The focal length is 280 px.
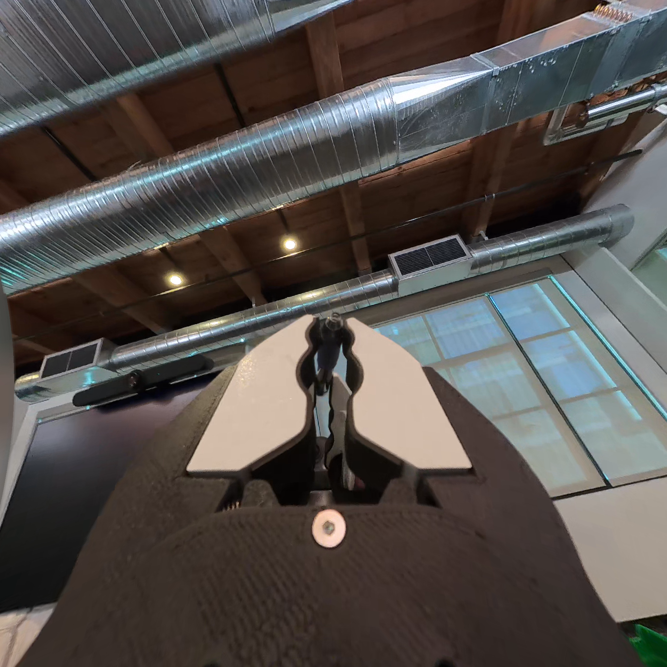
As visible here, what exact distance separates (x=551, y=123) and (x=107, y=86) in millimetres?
2652

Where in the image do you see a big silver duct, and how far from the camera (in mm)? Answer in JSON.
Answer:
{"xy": [216, 187], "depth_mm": 1640}

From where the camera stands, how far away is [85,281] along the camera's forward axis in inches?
97.69

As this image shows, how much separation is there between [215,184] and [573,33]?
2.06 meters

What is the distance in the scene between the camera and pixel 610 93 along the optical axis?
174.0 centimetres

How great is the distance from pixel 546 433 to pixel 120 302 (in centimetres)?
422.8

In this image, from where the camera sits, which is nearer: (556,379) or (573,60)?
(573,60)

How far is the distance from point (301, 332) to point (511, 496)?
3.19 inches

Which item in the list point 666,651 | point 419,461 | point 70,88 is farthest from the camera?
point 70,88

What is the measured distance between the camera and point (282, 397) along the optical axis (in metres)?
0.08

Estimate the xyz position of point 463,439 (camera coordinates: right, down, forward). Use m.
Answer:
(0.033, 0.027, 0.071)

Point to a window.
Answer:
(523, 379)

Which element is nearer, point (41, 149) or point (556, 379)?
point (41, 149)

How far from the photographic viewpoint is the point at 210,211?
69.01 inches

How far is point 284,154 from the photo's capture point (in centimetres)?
156.8

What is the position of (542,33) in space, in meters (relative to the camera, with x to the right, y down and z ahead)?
(1.135, -1.631, 1.520)

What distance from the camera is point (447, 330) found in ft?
10.43

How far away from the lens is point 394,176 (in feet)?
8.37

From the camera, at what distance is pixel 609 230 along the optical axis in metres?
2.54
